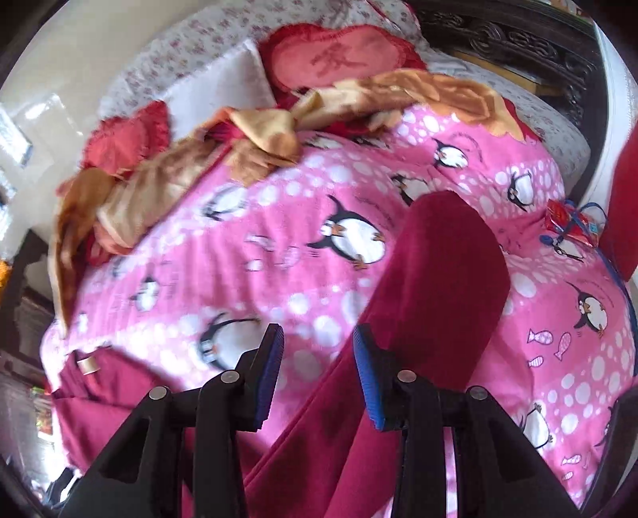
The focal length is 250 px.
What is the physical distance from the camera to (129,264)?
0.768 feet

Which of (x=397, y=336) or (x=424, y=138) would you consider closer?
(x=397, y=336)

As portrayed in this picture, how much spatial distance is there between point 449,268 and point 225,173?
240 millimetres

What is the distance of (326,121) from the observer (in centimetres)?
27.8

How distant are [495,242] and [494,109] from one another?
0.209 meters

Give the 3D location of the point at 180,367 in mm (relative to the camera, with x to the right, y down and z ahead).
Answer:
(-104, 74, 150)

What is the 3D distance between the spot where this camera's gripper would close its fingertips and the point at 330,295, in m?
0.036

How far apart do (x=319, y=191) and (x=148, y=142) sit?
0.571 metres

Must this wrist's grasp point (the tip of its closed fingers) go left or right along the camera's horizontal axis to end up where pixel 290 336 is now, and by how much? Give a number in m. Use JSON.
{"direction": "left", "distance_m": 0.021}

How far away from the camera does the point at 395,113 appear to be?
27.8 cm

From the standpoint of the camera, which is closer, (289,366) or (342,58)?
(289,366)

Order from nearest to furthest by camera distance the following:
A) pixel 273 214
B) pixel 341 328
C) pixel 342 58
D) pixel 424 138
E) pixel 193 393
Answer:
pixel 193 393 → pixel 341 328 → pixel 273 214 → pixel 424 138 → pixel 342 58

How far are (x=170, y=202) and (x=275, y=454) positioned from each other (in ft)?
0.916

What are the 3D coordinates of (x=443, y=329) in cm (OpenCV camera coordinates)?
(6.4, 3.2, 11.4)

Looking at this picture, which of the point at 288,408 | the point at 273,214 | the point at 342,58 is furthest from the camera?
the point at 342,58

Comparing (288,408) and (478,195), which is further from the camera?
(478,195)

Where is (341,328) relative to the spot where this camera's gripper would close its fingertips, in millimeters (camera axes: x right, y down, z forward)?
(13, 4, 29)

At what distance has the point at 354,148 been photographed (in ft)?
0.765

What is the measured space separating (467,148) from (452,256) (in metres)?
0.197

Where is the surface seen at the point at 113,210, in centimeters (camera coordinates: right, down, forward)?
(-26.0, -7.1, 22.1)

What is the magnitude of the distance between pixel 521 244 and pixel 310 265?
24.6cm

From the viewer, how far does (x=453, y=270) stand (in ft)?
0.421

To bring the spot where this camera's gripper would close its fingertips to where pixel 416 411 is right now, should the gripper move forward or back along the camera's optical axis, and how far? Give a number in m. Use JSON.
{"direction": "back", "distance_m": 0.072}

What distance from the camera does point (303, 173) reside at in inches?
7.84

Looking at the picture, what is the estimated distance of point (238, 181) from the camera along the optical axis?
0.738ft

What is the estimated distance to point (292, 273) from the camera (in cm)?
17.0

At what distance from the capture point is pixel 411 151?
11.12 inches
